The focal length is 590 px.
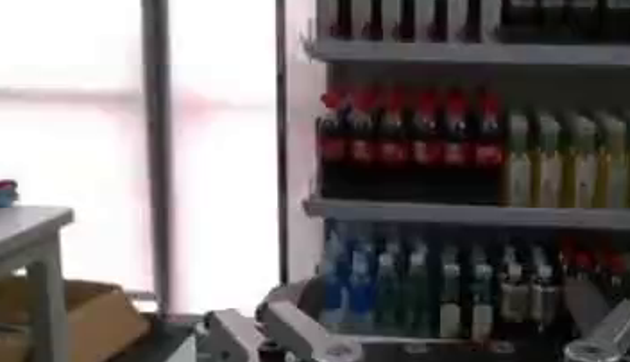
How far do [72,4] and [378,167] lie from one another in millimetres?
1386

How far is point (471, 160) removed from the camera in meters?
1.298

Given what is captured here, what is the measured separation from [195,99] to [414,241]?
1008mm

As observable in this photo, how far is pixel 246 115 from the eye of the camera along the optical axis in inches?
82.11

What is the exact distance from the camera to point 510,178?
127.8 cm

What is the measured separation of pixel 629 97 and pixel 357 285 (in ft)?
2.969

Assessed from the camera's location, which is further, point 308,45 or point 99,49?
point 99,49

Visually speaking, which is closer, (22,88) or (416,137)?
(416,137)

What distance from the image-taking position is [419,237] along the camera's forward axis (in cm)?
149.9

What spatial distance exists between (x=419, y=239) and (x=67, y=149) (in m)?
1.409

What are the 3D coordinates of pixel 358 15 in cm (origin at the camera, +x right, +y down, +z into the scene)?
(10.1, -37.4, 131.5)

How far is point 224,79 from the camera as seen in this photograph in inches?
81.79

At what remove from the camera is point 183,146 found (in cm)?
216.2

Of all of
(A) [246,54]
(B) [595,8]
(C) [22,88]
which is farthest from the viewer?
(C) [22,88]

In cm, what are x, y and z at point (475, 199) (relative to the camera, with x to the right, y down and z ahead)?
(36.2, 4.3, 129.7)

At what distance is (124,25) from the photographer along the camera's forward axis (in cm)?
213.0

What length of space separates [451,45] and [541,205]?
410mm

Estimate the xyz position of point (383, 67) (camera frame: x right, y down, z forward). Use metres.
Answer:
(0.194, -0.316, 1.621)

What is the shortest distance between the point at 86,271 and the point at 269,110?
93.3 cm

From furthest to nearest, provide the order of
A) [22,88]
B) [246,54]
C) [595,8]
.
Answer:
1. [22,88]
2. [246,54]
3. [595,8]

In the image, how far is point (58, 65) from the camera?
2220 mm

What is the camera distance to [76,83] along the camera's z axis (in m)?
2.218

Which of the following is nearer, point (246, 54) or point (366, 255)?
point (366, 255)
